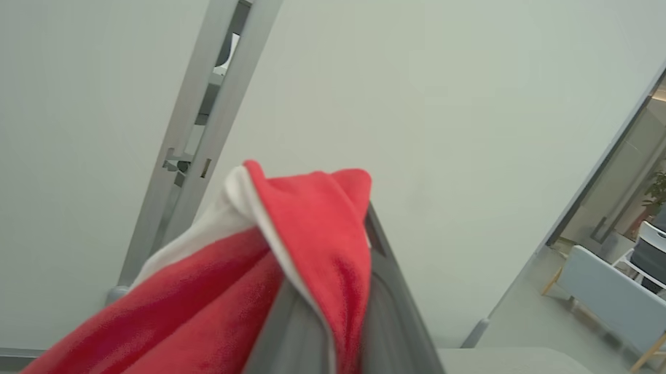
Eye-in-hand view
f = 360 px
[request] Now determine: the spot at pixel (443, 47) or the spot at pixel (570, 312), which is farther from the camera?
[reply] spot at pixel (570, 312)
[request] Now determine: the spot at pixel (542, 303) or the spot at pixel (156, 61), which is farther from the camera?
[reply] spot at pixel (542, 303)
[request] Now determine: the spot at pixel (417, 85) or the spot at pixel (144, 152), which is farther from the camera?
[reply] spot at pixel (417, 85)
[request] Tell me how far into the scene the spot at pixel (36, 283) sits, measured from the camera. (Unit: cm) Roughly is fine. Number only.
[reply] 54
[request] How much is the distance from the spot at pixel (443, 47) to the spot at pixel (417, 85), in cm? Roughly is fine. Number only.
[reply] 8
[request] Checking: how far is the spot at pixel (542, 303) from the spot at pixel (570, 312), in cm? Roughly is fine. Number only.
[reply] 21
